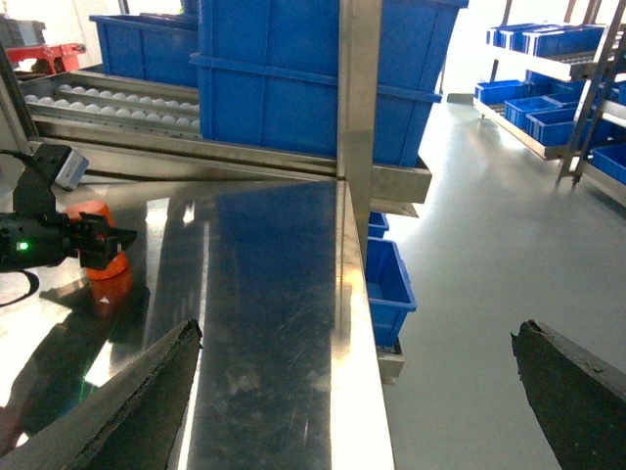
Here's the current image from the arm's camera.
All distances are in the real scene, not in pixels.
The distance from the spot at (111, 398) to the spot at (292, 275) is 408mm.
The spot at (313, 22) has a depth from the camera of 690mm.
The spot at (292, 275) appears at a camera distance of 477mm.
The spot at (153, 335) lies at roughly 386mm from the camera.
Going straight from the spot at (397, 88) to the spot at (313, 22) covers 193mm.
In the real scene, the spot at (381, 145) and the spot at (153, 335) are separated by 580mm, point to point.
